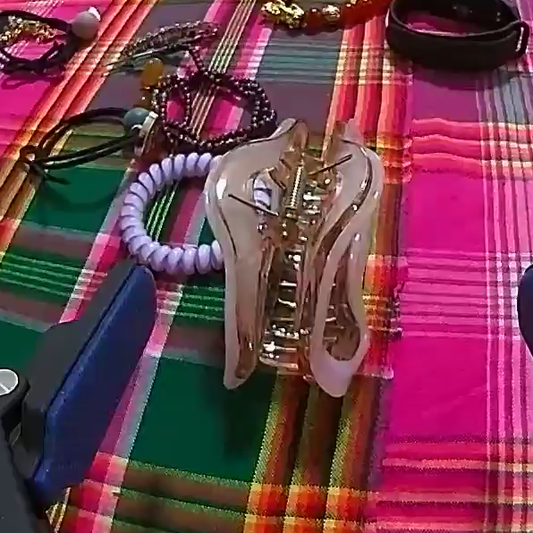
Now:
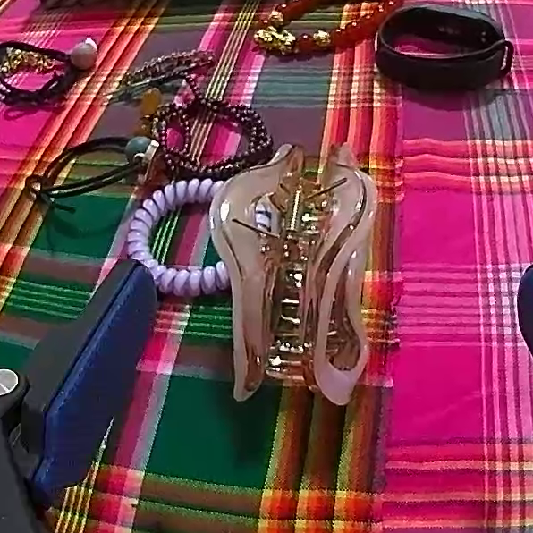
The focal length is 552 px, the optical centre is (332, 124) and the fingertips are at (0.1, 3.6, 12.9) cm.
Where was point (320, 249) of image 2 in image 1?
[321, 230]
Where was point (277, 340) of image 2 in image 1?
[273, 325]
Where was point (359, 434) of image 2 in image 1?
[355, 427]
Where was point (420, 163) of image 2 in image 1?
[430, 143]
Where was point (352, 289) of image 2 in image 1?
[354, 273]
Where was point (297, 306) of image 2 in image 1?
[294, 289]
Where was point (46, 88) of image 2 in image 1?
[46, 57]
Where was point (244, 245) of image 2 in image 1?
[241, 223]
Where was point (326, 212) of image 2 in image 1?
[329, 190]
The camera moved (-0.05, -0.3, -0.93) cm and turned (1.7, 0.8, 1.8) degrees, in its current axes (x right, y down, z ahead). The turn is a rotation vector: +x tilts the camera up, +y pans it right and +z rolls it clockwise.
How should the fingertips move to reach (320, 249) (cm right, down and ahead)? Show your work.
In image 1: (321, 230)
Lens distortion: small
Without the rotation = (321, 230) rotated by (-1.7, -0.8, -1.8) degrees = (317, 248)
Disparity in x = 317 - 320 = -3 px, too small to triangulate
Depth by eye ≈ 14.2 cm
Right of the camera = (x - centre x) × depth / focal length = (320 - 332) × 14.2 / 552 = -0.3 cm
Down from the camera = (y - centre y) × depth / focal length = (249 - 124) × 14.2 / 552 = 3.2 cm
From the fingertips = (right, down, depth) - fingertips = (-0.3, 3.2, 14.2) - (0.1, 3.6, 12.9) = (-0.4, -0.4, 1.3) cm
Between the fingers? maybe
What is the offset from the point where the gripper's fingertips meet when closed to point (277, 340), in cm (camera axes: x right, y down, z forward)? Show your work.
In image 1: (273, 325)
Lens distortion: too large to triangulate
Depth by eye ≈ 13.7 cm
Right of the camera ≈ -1.4 cm
Down from the camera ≈ 5.7 cm
From the fingertips = (right, down, depth) - fingertips = (-1.4, 5.7, 13.7) - (0.1, 3.6, 12.9) = (-1.5, 2.1, 0.8) cm
Between the fingers? no
